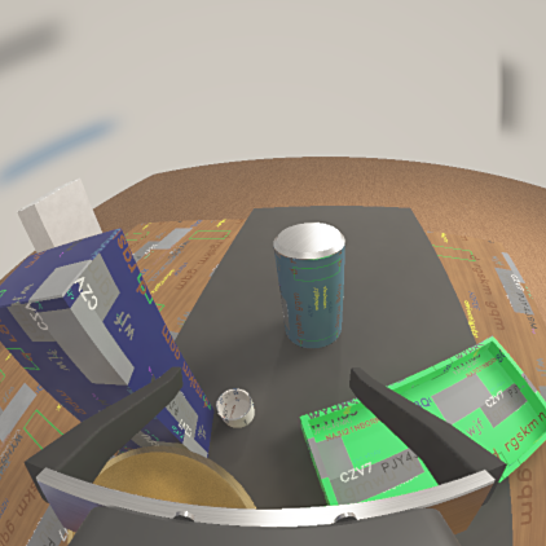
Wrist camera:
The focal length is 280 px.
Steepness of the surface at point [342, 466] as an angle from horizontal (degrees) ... 0
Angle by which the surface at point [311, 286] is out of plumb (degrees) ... 0
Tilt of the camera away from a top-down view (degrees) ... 56
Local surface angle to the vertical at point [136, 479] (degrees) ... 22
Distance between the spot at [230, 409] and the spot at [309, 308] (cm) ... 12.3
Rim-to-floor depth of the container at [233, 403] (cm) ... 1.6
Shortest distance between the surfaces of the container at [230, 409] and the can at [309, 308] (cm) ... 8.3
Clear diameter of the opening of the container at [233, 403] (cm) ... 3.0
